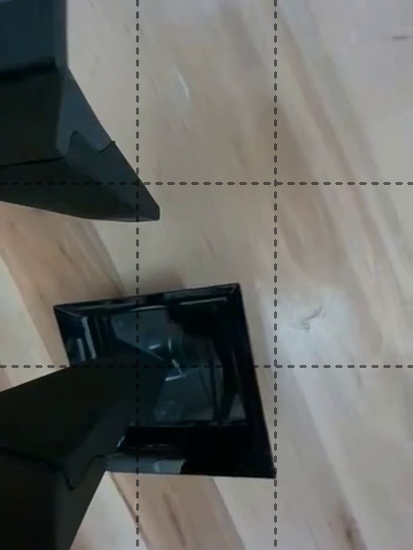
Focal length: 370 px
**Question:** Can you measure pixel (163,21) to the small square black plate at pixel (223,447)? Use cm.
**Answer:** 12.8 cm.

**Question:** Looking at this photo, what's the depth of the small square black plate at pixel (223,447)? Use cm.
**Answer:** 11.7 cm.

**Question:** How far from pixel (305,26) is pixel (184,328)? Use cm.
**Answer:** 8.9 cm.

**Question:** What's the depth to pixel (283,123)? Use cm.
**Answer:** 10.1 cm.

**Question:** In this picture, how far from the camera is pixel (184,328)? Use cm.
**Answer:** 11.2 cm.

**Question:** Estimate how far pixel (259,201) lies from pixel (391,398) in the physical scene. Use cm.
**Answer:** 7.2 cm.

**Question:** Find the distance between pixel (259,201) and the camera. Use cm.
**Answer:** 10.9 cm.

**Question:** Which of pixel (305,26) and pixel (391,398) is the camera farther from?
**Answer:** Pixel (391,398).

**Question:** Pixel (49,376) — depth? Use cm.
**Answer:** 9.2 cm.

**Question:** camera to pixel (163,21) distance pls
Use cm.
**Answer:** 10.1 cm.

